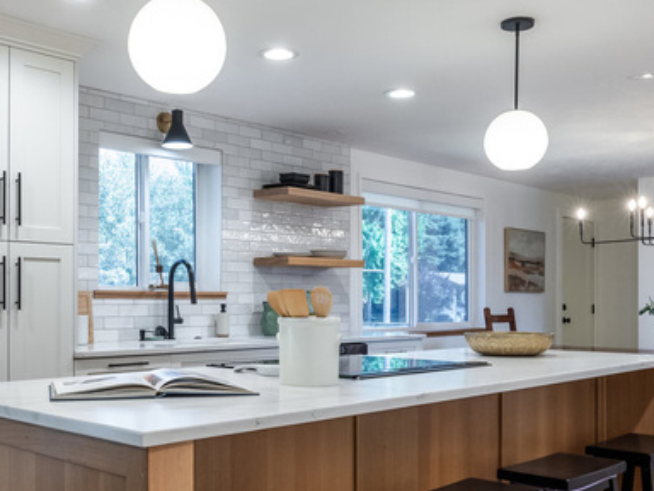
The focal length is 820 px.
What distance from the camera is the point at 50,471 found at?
162 centimetres

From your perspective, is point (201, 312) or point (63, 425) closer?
point (63, 425)

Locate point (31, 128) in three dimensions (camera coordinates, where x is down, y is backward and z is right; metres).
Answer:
(-0.50, -3.52, -1.29)

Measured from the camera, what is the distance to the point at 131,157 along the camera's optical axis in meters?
4.96

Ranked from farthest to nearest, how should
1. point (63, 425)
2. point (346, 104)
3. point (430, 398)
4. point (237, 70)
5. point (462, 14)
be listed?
point (346, 104), point (237, 70), point (462, 14), point (430, 398), point (63, 425)

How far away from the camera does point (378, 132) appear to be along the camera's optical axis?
589 cm

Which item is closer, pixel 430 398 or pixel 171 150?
pixel 430 398

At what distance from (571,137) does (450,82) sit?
72.0 inches

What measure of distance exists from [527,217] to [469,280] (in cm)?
123

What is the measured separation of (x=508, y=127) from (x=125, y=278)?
250 cm

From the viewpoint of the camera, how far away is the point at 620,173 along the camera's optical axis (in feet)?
25.8

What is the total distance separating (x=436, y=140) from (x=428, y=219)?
149 cm

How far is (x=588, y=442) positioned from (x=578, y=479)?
106cm

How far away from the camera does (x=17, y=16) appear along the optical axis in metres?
3.41

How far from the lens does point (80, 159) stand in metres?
4.47

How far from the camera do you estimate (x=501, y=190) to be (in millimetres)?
8338

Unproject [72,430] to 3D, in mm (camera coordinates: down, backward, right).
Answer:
(350, -1500, -484)

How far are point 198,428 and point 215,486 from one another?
522 millimetres

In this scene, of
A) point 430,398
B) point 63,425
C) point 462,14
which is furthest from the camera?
point 462,14

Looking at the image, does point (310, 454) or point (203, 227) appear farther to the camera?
point (203, 227)

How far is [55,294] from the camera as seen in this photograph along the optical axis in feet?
11.6

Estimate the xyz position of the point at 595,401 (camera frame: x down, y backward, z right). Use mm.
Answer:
(651, -3476, 1090)

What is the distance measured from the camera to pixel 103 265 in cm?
468
